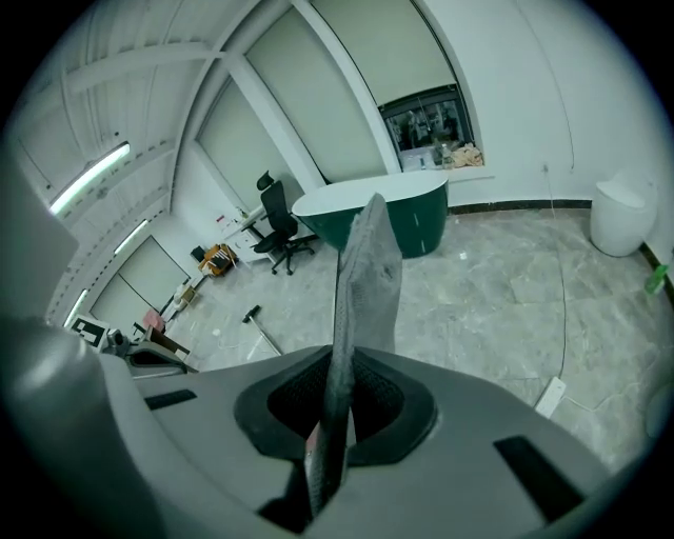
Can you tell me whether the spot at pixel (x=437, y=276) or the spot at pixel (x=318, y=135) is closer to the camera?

the spot at pixel (x=437, y=276)

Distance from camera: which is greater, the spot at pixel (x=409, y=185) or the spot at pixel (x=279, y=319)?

the spot at pixel (x=279, y=319)

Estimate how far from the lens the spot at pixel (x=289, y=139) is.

138 cm

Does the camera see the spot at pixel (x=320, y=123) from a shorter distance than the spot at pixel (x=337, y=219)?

no

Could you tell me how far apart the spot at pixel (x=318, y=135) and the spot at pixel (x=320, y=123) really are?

13 cm

